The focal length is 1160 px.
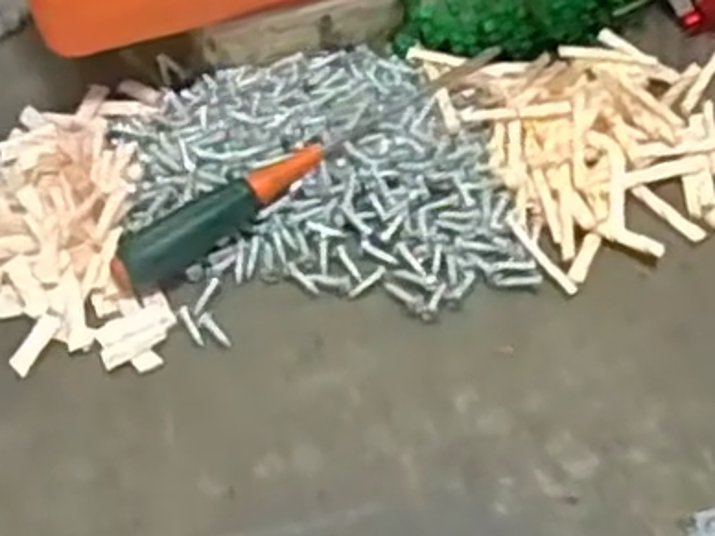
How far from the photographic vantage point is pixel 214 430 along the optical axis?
34.0 centimetres

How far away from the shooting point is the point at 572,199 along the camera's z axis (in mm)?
374

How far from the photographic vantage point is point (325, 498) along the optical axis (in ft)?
1.085

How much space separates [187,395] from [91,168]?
85mm

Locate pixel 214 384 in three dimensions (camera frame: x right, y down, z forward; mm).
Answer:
(-43, 34, 347)

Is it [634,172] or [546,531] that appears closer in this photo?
[546,531]

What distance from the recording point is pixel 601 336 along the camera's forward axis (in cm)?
35.7

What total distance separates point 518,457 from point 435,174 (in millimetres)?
97

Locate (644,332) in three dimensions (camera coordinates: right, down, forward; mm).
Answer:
(85, 19, 358)

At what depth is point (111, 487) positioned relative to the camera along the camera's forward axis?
32.9 centimetres

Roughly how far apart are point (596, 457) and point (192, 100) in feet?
0.574

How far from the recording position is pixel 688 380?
0.349m

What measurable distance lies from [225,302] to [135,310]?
0.092ft

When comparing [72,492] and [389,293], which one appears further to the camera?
[389,293]

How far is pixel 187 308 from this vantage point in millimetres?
356

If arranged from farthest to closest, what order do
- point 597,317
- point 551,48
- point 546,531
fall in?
point 551,48 > point 597,317 > point 546,531

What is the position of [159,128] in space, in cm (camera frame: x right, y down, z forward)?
(-6.7, -4.7, 38.8)

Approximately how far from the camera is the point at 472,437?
340 millimetres

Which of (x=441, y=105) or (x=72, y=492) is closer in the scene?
(x=72, y=492)

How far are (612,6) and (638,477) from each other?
0.570 feet

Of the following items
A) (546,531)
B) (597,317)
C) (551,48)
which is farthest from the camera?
(551,48)

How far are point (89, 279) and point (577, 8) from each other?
0.193 metres

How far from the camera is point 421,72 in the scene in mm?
402
